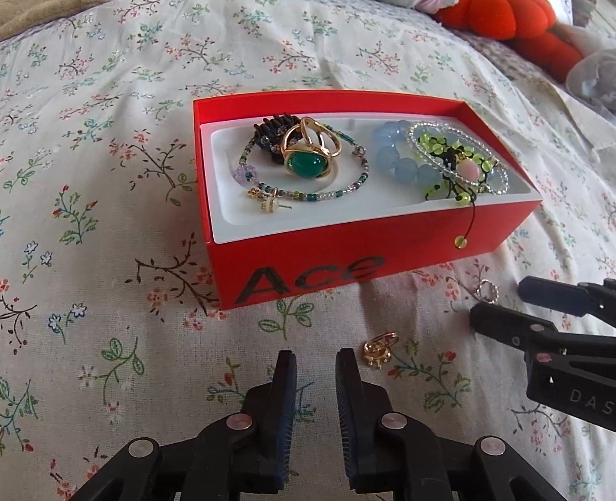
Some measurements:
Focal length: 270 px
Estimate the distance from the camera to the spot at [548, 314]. 17.2 centimeters.
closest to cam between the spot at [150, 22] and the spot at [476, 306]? The spot at [476, 306].
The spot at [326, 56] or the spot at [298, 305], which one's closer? The spot at [298, 305].
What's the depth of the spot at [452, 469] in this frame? 5.6 centimeters.
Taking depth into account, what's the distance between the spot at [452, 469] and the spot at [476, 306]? 11.8 centimeters.
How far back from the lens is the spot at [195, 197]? 18.0 centimeters.
